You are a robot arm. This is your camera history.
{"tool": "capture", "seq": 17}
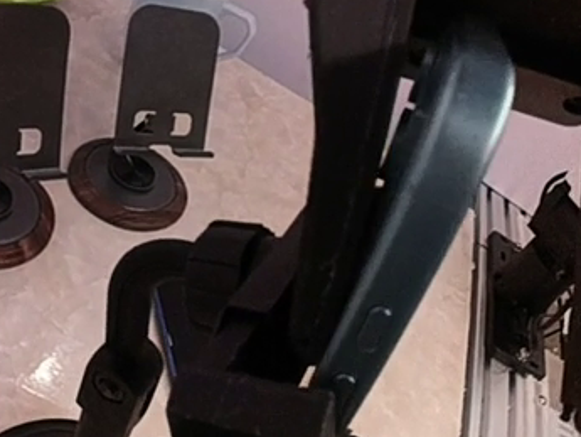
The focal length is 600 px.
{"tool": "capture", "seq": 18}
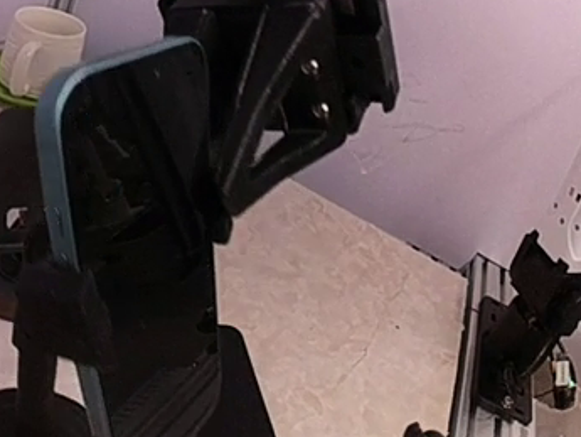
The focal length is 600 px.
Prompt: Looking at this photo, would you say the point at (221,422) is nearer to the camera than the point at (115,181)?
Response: no

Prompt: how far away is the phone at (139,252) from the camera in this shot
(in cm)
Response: 16.2 cm

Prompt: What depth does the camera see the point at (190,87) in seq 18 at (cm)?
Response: 17.2 cm

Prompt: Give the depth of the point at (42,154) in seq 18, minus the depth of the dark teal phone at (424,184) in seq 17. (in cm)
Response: 4.8 cm

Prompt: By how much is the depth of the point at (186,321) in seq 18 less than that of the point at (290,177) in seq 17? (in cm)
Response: 35.8 cm

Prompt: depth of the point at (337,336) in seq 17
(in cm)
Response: 8.6 cm

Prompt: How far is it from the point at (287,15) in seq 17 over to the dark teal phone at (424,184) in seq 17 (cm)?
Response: 68.9 cm

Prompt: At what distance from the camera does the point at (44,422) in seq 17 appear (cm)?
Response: 27.6 cm

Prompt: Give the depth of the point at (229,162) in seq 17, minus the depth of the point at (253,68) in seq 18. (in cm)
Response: 32.5 cm

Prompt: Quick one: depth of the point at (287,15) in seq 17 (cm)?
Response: 72.0 cm

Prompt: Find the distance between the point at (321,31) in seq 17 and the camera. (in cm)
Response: 8.0 cm

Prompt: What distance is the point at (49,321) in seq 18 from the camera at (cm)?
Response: 13.8 cm

